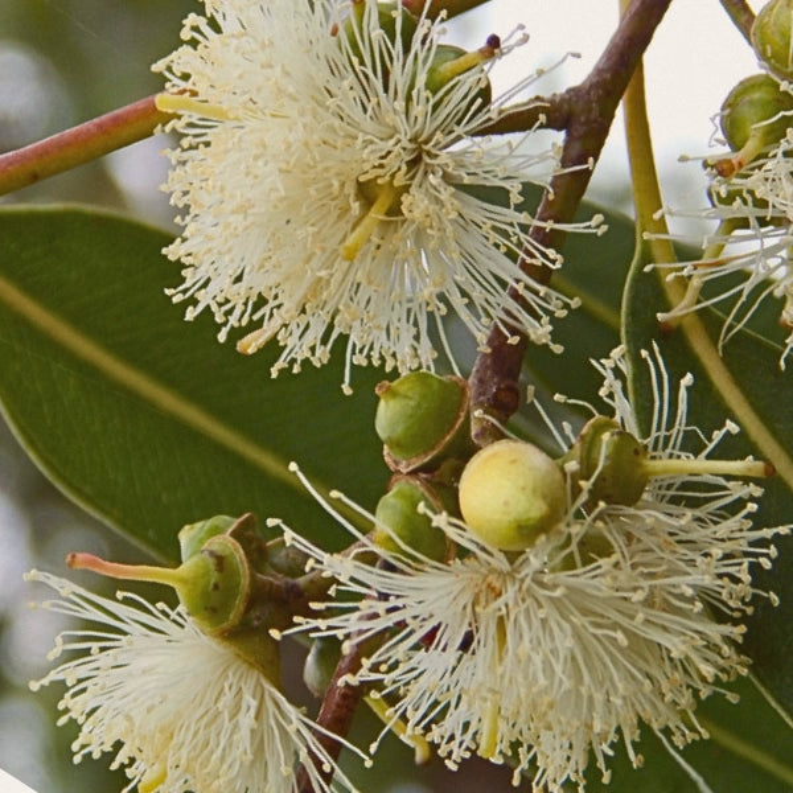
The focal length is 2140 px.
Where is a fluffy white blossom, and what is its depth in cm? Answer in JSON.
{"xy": [562, 617], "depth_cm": 14.8}
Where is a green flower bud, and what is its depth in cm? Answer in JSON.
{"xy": [193, 580], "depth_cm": 15.7}
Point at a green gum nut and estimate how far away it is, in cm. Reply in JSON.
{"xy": [512, 494], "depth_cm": 13.9}
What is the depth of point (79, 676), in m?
0.168
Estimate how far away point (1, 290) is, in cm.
19.1
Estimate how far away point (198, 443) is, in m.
0.191
